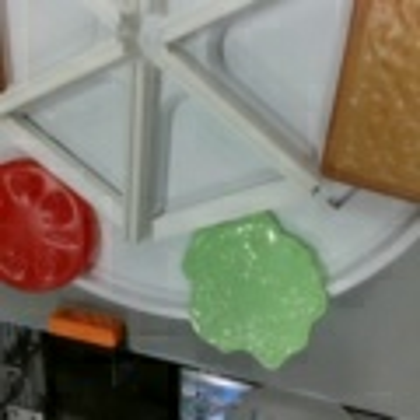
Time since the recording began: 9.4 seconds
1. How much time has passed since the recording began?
9.4 seconds have passed since the recording began.
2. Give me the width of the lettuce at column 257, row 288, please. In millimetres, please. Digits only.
69
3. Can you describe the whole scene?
Several toy food pieces, including a red tomato slice, a green lettuce leaf and a brown bread-like piece, lie on or around a white round object with spoke-like ribs. A small orange block sits near the bottom left, on a grey surface with dark areas below it.
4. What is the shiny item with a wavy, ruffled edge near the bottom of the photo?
It looks like a toy lettuce leaf.
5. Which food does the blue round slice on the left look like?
A tomato slice, but it's red, not blue.
